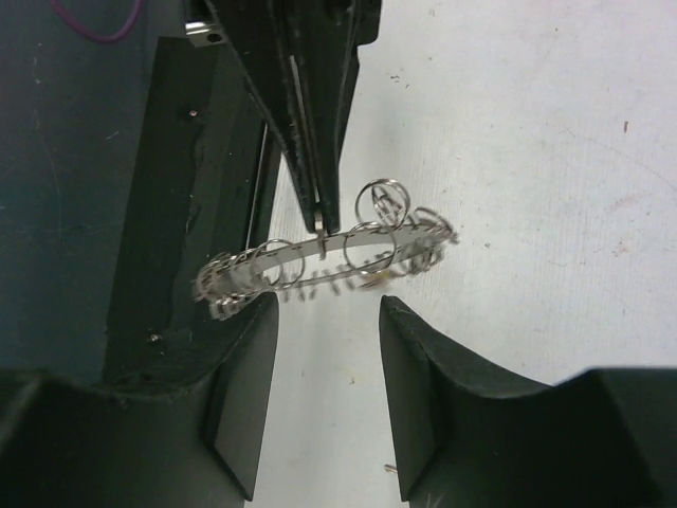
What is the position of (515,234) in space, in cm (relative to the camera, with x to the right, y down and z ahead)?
(17.8, -1.8, 41.2)

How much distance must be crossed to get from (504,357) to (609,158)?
0.739 ft

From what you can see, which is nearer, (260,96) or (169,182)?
(260,96)

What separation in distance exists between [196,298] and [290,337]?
10.6 cm

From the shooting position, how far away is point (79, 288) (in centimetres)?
44.1

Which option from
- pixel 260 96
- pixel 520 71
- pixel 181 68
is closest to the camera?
pixel 260 96

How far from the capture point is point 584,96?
420mm

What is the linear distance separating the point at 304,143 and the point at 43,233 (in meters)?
0.437

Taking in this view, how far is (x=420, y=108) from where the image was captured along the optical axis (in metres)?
0.433

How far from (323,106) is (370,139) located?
1.016 feet

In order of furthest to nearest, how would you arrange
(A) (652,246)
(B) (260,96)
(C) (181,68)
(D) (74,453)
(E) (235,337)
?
(C) (181,68)
(A) (652,246)
(B) (260,96)
(E) (235,337)
(D) (74,453)

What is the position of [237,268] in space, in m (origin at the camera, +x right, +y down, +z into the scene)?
(-0.042, 0.007, 0.179)

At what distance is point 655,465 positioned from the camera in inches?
1.15

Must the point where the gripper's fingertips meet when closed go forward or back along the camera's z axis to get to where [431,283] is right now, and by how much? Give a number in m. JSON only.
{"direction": "forward", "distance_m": 0.264}

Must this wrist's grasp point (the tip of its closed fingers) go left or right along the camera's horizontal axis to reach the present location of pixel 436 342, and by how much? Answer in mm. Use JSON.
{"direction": "right", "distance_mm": 26}

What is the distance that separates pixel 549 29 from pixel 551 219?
0.202m

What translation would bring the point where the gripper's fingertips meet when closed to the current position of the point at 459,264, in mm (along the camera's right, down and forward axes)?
(125, -7, 264)

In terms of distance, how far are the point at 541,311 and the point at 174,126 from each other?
425mm

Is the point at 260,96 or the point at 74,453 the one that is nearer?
the point at 74,453

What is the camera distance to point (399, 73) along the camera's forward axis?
438 mm

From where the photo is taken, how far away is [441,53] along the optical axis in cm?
43.7

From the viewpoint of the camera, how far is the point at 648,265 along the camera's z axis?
399mm

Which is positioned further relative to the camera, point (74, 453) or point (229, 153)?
point (229, 153)

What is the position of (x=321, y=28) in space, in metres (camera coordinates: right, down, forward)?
(-0.004, -0.065, 0.121)

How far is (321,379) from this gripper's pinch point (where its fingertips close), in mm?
284

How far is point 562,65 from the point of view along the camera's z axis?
0.425 metres

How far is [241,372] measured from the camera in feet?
0.297
